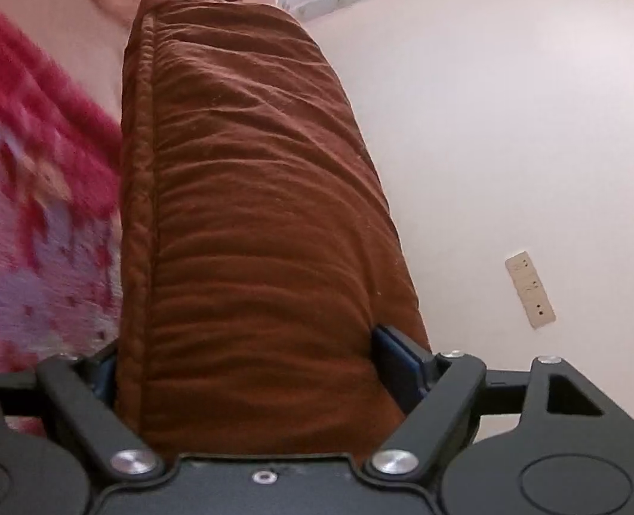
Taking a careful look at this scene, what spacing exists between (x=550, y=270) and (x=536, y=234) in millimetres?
144

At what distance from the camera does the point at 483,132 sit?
5.515ft

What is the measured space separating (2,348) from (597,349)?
5.175ft

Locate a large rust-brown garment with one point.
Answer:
(251,207)

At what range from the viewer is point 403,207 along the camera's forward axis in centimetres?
171.2

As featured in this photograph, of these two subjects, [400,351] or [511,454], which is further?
[400,351]

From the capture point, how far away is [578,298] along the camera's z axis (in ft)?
4.426

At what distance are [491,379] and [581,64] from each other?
2.083 m

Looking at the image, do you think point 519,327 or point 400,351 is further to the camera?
point 519,327

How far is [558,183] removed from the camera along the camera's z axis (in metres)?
1.498

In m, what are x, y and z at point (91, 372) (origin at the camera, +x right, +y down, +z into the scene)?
(-0.054, 0.029, 0.096)

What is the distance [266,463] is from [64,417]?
38 mm

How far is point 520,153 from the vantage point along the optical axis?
159.3 centimetres

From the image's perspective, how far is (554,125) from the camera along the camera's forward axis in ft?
5.148

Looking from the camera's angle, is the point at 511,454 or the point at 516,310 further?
the point at 516,310

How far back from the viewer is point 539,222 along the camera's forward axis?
4.872 ft

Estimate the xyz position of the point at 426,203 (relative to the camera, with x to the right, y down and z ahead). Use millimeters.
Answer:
(427, -205, 1682)

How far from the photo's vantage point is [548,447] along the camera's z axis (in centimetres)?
6.3
